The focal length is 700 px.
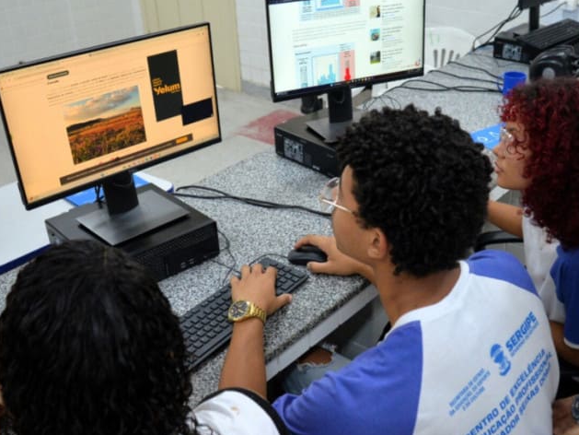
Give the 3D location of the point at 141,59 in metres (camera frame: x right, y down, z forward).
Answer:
(-0.32, -0.34, 1.56)

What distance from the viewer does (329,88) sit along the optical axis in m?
2.06

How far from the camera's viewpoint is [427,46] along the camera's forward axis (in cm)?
352

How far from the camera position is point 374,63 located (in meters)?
2.12

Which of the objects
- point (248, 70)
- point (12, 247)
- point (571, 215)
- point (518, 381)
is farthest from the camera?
point (248, 70)

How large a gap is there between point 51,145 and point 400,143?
77 centimetres

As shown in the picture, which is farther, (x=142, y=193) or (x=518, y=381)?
(x=142, y=193)

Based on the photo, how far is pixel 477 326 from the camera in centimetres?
104

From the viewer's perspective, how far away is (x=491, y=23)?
3608 millimetres

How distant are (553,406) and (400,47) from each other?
49.2 inches

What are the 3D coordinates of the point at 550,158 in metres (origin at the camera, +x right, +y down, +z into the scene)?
(0.52, -0.12, 1.36)

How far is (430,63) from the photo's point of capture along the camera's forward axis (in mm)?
3559

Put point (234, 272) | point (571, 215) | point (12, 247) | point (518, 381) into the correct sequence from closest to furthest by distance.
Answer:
point (518, 381) < point (571, 215) < point (234, 272) < point (12, 247)

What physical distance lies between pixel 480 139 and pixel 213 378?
123cm

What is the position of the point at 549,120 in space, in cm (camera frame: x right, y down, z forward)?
(52, -20, 137)

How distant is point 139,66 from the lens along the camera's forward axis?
61.4 inches

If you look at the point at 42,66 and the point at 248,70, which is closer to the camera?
the point at 42,66

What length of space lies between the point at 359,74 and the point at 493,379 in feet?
4.19

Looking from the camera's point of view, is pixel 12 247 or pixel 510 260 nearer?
pixel 510 260

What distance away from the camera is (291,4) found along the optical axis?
6.31 feet

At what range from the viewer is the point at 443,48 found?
347cm

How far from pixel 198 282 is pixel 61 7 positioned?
3.96 meters

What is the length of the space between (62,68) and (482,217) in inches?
34.7
